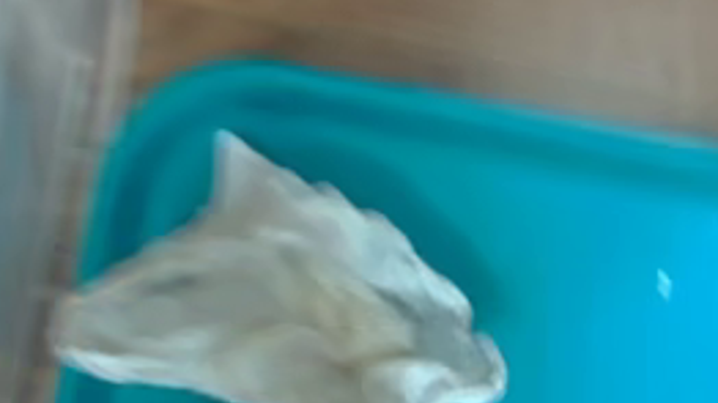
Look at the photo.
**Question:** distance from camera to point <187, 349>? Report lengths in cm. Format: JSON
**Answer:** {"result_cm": 23.1}

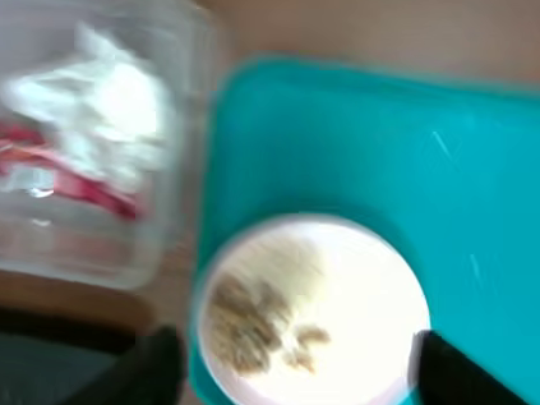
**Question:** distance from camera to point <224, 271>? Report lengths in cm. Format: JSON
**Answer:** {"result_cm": 33.7}

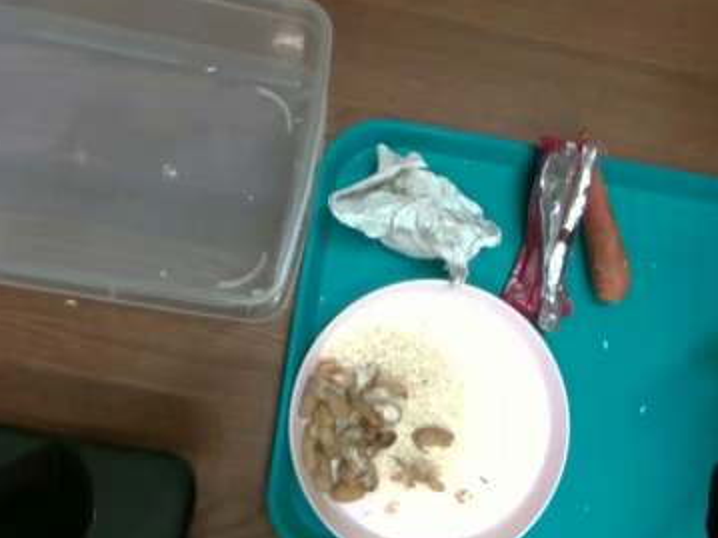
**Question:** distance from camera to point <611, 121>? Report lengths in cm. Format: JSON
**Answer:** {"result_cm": 49.9}

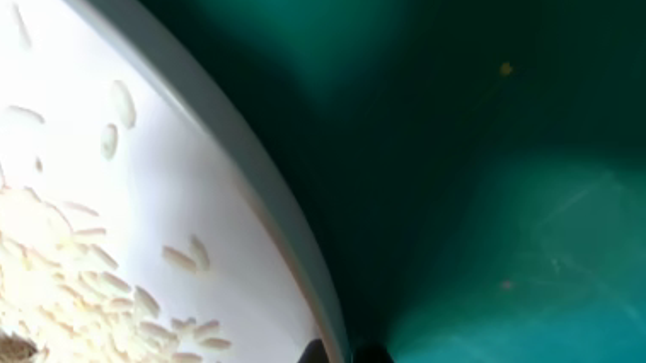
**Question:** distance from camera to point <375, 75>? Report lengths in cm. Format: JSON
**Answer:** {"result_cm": 7.0}

